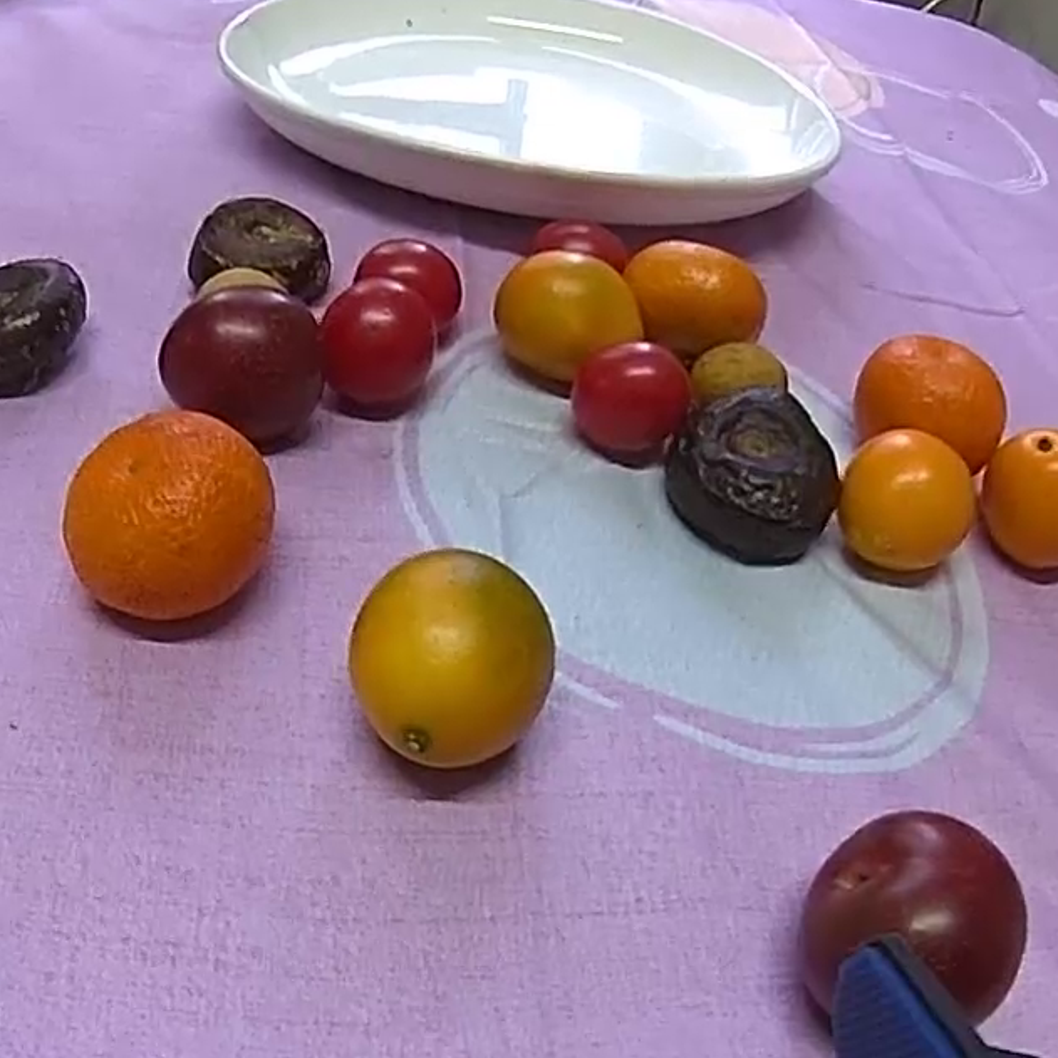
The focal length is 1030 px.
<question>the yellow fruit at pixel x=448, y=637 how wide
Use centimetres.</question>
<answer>~3.6 centimetres</answer>
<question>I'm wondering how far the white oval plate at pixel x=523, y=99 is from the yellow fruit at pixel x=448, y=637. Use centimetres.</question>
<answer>~33.3 centimetres</answer>
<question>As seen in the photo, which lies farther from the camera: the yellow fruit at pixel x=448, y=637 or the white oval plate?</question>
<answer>the white oval plate</answer>
